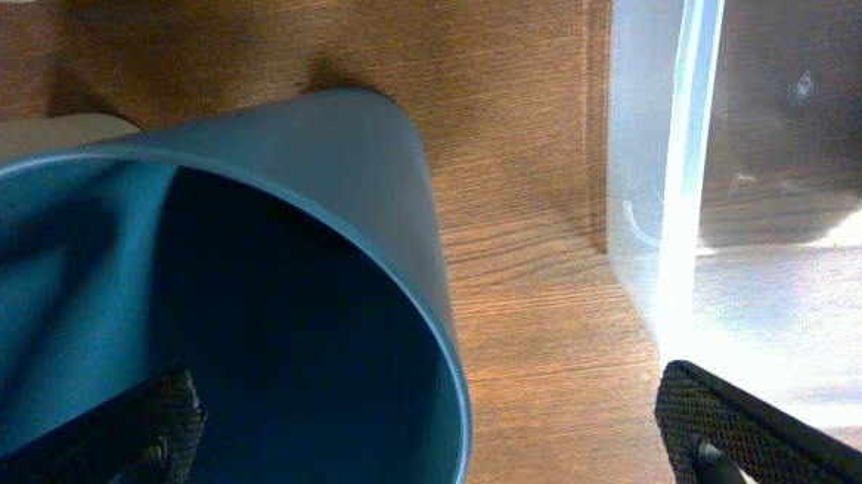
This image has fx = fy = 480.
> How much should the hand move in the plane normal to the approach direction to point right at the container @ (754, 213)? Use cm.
right 16cm, down 3cm
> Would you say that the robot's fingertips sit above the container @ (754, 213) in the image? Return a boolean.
false
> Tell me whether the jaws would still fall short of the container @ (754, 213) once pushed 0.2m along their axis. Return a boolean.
false
